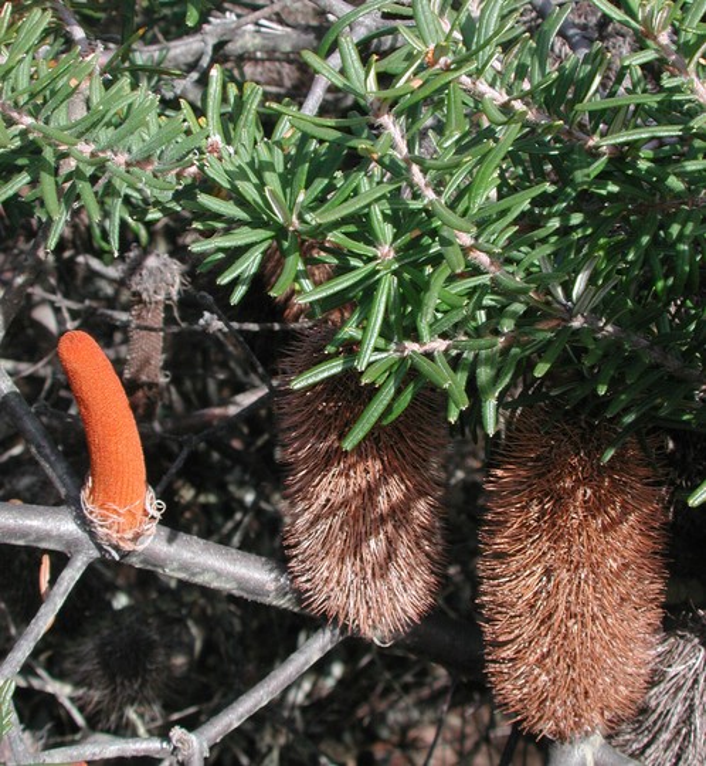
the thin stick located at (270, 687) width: 0.8 cm
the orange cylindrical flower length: 7.5 cm
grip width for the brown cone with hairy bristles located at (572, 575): 6.2 cm
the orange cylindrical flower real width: 1.7 cm
